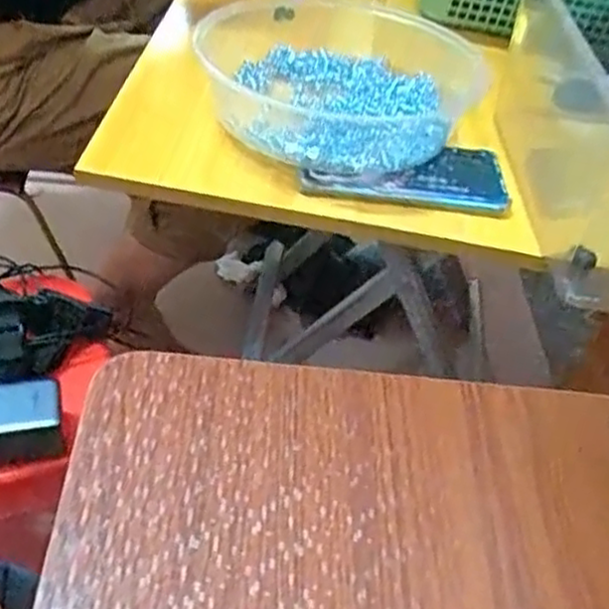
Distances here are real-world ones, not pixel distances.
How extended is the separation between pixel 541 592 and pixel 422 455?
0.08 meters

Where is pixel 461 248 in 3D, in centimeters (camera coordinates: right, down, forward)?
(12.0, -4.2, 56.3)

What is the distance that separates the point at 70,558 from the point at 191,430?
0.274ft

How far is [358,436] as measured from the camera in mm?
364

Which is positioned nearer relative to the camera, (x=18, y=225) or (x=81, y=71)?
(x=81, y=71)

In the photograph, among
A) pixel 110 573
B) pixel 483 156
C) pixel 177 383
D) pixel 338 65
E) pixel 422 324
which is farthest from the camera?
pixel 422 324

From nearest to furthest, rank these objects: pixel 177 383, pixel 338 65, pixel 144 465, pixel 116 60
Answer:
pixel 144 465 < pixel 177 383 < pixel 338 65 < pixel 116 60

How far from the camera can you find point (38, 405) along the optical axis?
60.8 cm

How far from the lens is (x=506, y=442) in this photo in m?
0.37

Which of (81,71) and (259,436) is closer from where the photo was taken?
(259,436)

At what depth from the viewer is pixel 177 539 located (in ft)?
1.05

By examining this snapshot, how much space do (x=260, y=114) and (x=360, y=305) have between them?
1.178 ft

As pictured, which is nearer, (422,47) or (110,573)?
(110,573)

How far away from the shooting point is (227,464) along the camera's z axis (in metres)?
0.35

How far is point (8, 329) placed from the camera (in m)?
0.64

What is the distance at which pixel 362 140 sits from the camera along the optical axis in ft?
1.91

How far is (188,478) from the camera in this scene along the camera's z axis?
342 millimetres

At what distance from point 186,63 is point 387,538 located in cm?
72.5

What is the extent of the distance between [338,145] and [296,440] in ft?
0.95

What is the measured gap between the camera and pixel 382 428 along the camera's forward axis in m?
0.37

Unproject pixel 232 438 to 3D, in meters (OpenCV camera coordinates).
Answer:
(-0.035, 0.066, 0.360)

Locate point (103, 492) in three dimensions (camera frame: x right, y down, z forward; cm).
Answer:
(-9.1, 8.5, 32.8)

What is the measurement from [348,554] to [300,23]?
62.4cm
